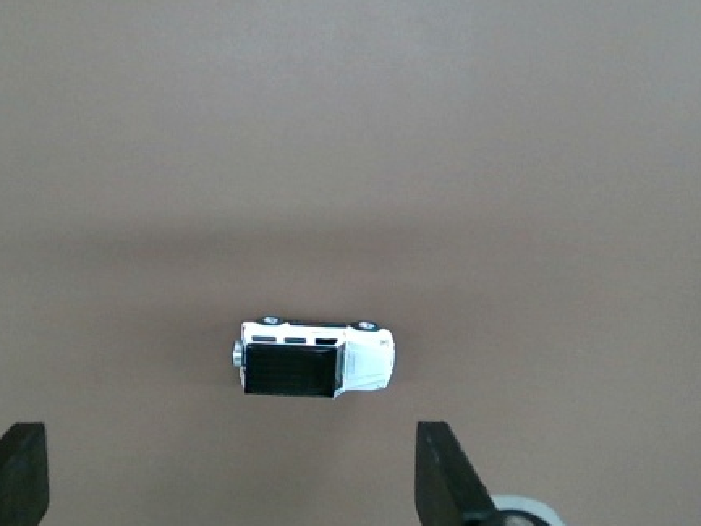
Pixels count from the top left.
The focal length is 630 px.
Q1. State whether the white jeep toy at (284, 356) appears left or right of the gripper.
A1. right

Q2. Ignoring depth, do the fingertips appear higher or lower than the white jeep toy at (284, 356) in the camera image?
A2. lower

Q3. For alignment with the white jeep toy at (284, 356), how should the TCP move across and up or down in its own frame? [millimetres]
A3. 19 right, then 90 down

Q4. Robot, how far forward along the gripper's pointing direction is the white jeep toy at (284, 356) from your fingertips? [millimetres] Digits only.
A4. 319

